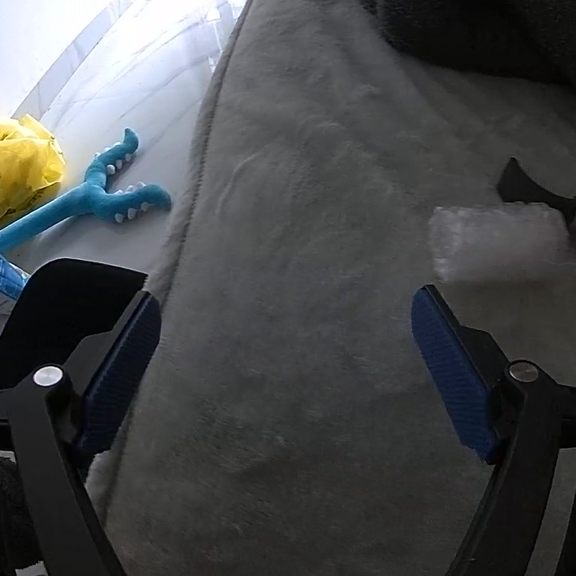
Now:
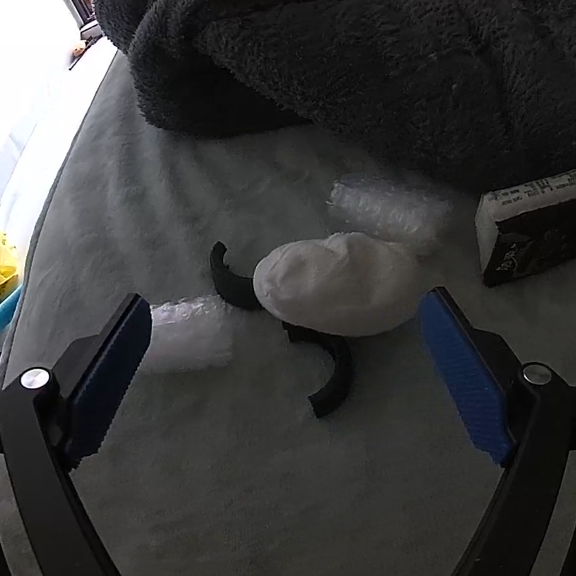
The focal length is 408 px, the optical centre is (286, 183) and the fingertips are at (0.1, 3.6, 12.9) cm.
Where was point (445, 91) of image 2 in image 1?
out of view
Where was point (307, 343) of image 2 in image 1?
out of view
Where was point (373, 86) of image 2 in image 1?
out of view
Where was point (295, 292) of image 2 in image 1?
out of view
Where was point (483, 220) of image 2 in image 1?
out of view
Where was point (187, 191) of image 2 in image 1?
[439, 106]
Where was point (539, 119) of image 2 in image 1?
out of view
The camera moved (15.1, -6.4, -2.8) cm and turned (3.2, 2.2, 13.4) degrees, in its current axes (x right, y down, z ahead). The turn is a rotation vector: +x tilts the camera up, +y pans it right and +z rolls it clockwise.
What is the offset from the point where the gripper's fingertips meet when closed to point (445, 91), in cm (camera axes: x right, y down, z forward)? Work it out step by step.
Match in image 1: out of view, so can't triangulate
Depth by eye ≈ 20.1 cm
Right of the camera ≈ 8.5 cm
Down from the camera ≈ -4.9 cm
From the fingertips = (right, down, depth) - fingertips = (8.5, -4.9, 20.1) - (0.1, 3.6, 12.9) = (8.4, -8.5, 7.2) cm
Between the fingers? no
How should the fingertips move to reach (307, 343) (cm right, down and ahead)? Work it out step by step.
Match in image 1: out of view, so can't triangulate
Depth by eye ≈ 18.9 cm
Right of the camera ≈ 1.1 cm
Down from the camera ≈ 7.9 cm
From the fingertips = (right, down, depth) - fingertips = (1.1, 7.9, 18.9) - (0.1, 3.6, 12.9) = (1.0, 4.3, 6.0) cm
Between the fingers? no
